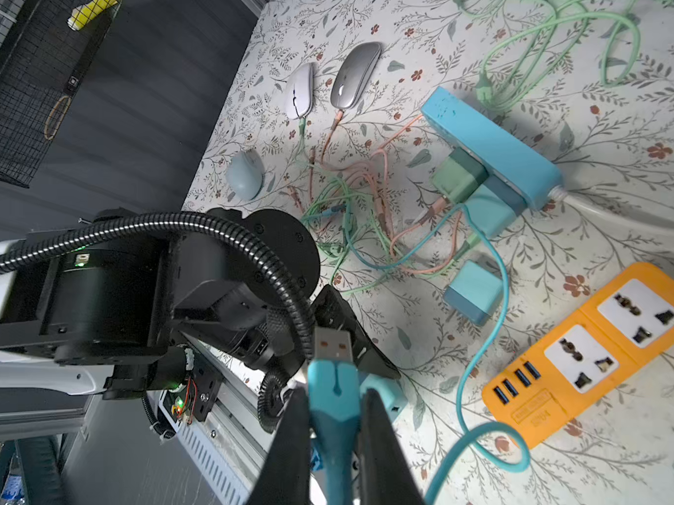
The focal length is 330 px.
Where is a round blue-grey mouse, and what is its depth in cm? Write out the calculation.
Location: (244, 174)
Opposite edges: (238, 152), (253, 198)
Size in pixels = sqrt((253 - 238)^2 + (198 - 152)^2) = 48 px
Physical size ≈ 9.2 cm
Depth = focal length * physical size / size in pixels = 330 * 9.2 / 48 = 63.2 cm
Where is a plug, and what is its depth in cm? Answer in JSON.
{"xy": [333, 376], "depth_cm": 10.5}
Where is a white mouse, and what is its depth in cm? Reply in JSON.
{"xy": [301, 88], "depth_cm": 58.1}
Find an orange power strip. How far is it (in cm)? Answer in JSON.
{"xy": [596, 351], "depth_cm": 24.1}
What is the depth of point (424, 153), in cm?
41.7
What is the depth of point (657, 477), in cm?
22.6
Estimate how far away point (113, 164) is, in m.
0.696
